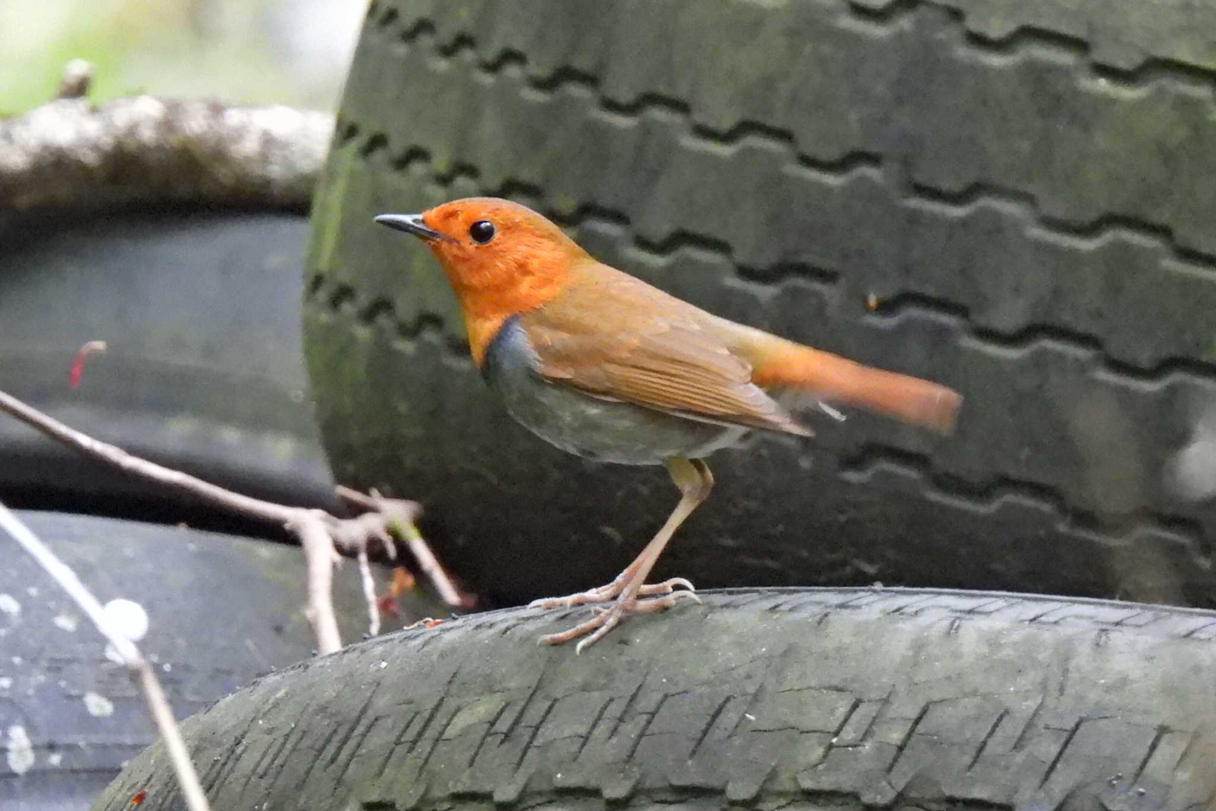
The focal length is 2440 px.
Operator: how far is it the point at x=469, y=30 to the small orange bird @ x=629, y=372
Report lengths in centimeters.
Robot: 12.3
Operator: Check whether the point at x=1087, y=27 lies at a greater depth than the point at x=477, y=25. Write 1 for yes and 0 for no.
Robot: 0
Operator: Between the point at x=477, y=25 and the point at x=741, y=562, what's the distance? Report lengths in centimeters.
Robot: 15.3
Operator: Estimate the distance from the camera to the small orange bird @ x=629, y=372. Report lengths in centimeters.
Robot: 55.7
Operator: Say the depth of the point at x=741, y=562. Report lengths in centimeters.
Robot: 62.2
